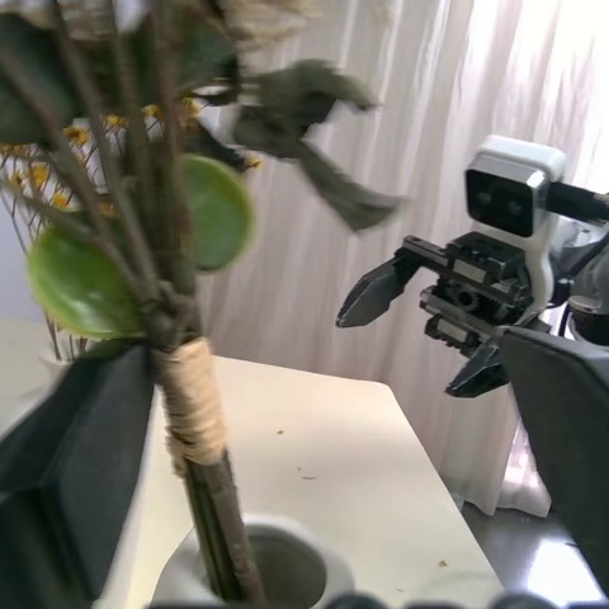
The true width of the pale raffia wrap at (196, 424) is 1.1 cm.
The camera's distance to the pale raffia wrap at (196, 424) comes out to 10.7 cm.
